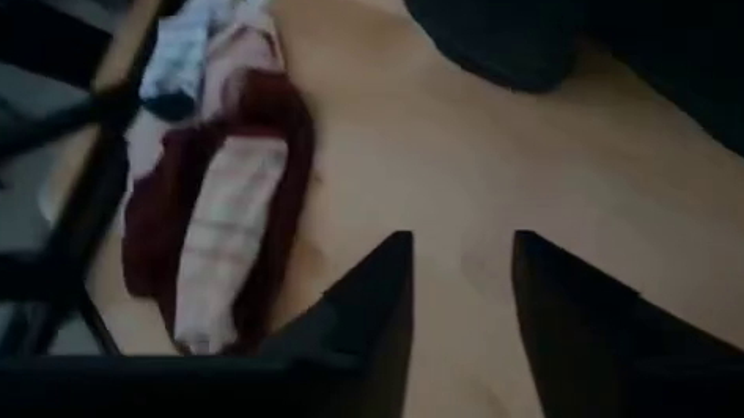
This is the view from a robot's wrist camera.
What's the approach distance from the fingertips to the maroon garment at (272, 113)? Tell me briefly. Still 281 mm.
Tell me the sideways offset of the maroon garment at (272, 113) relative to the end effector. Tell me briefly. Maybe 117 mm to the left.
